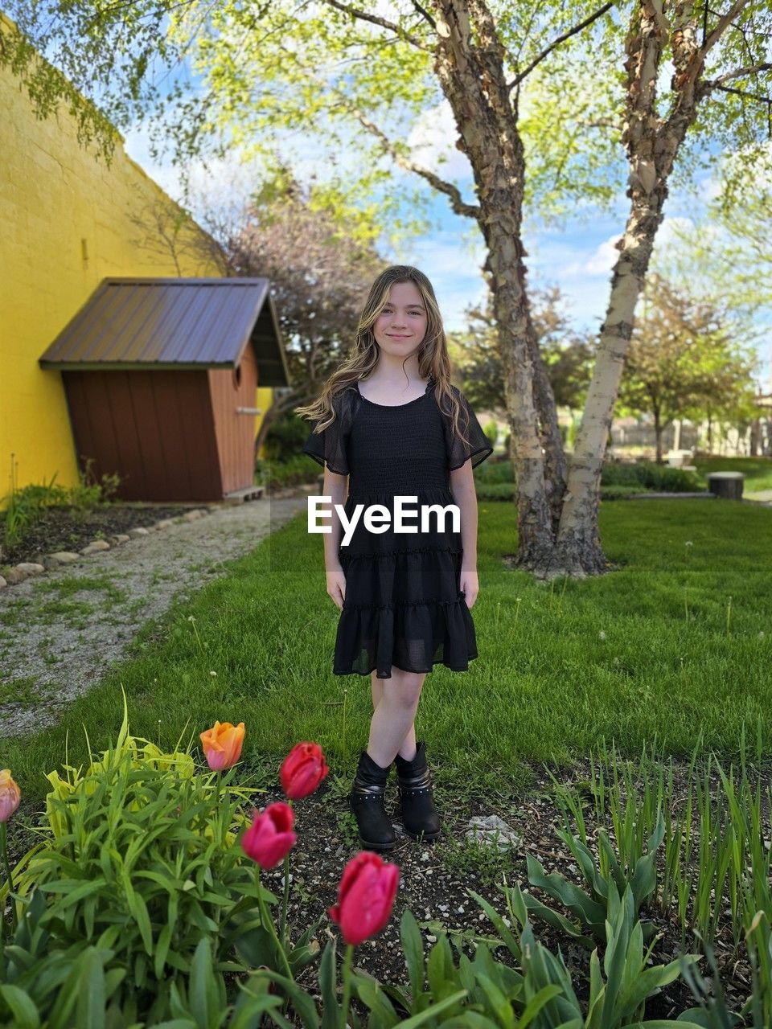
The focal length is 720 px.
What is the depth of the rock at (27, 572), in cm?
527.0
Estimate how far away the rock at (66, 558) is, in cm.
573.8
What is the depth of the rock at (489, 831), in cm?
208.4
